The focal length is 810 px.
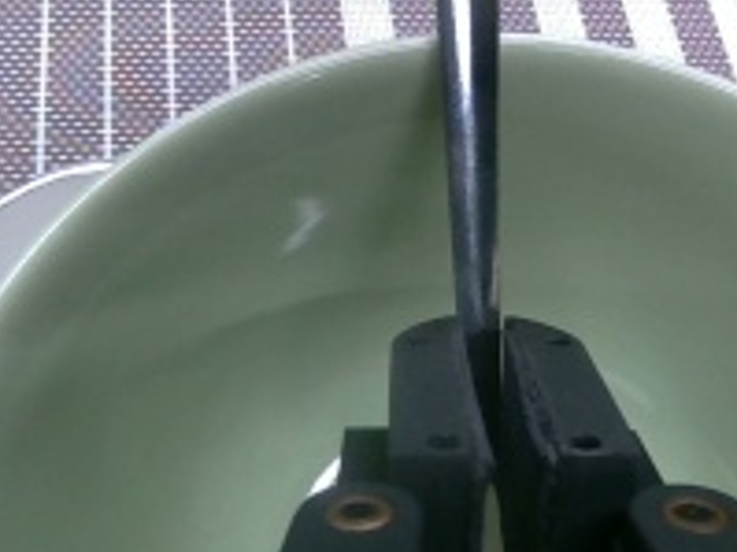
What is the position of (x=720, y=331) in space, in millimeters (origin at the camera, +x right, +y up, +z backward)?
(50, -8, -111)

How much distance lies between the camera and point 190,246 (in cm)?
9.3

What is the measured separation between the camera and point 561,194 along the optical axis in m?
0.098

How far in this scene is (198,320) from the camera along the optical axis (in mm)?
99

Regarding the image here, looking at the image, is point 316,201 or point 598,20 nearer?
point 316,201

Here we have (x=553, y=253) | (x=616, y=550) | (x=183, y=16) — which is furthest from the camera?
(x=183, y=16)

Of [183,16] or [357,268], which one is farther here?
[183,16]

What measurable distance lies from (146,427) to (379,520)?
0.134 feet

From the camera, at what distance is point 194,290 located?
0.097 metres

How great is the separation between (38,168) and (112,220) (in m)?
0.087

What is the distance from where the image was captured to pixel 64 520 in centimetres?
8.6

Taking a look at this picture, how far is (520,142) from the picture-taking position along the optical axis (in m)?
0.090

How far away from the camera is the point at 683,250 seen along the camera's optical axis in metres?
0.108

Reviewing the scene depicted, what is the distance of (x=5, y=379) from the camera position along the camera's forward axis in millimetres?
77

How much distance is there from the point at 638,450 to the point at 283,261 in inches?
1.99

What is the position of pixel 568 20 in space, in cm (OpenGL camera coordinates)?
(4.7, 5.9, -19.0)

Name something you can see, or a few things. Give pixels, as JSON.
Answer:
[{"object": "spoon", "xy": [468, 116]}]

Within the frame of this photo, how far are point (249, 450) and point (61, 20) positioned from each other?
10.9 centimetres
